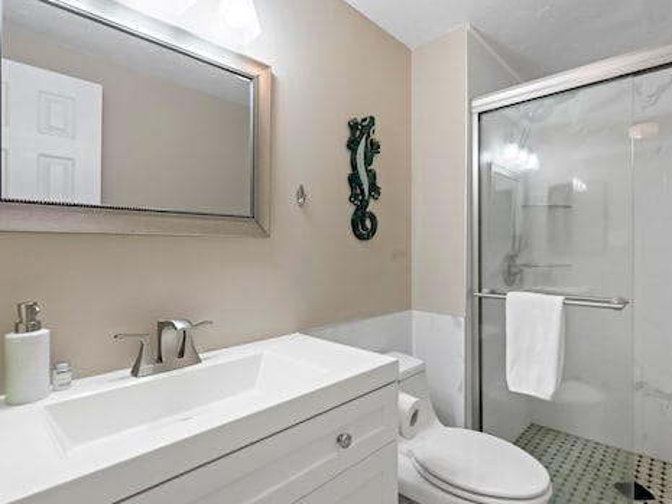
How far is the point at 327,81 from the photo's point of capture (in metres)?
1.53

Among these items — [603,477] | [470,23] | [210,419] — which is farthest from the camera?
[470,23]

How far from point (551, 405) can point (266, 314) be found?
1387 millimetres

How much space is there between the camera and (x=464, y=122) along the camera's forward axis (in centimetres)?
170

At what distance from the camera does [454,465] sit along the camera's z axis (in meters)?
1.21

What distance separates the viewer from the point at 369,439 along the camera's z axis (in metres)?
0.92

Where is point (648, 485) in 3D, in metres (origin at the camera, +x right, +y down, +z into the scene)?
(1.53, 1.15, 1.64)

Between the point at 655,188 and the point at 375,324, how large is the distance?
166 centimetres

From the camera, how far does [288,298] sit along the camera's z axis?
54.7 inches

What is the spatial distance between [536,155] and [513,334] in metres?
0.81

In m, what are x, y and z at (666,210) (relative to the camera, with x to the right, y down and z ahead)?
(1.75, -0.22, 1.78)

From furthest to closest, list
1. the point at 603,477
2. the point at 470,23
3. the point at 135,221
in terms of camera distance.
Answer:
the point at 470,23
the point at 603,477
the point at 135,221

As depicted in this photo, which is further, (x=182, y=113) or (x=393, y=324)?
(x=393, y=324)

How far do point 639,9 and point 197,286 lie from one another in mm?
2054

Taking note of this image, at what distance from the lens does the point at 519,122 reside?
64.4 inches

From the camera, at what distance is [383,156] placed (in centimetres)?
176

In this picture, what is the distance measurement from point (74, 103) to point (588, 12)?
1.91m

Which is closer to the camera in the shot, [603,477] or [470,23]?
[603,477]

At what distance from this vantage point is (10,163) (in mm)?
913

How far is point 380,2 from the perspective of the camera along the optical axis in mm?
1593

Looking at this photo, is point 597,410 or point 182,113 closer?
point 182,113

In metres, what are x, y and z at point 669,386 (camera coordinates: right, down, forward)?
(1.78, 0.72, 1.77)

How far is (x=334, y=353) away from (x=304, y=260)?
0.44 meters
